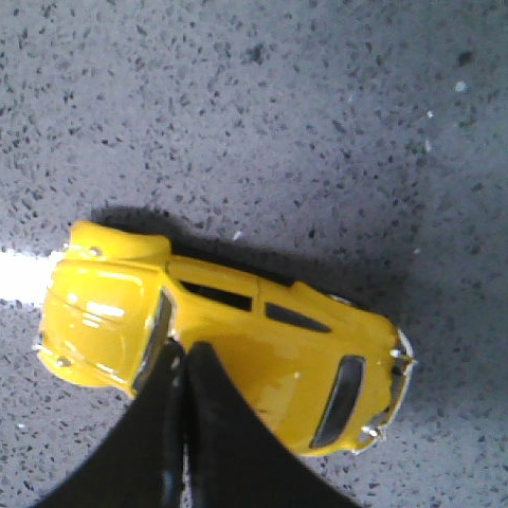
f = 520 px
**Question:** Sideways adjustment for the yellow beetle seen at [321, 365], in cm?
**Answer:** right 3.3

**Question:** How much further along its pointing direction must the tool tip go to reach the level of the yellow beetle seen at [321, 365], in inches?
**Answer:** 0.5

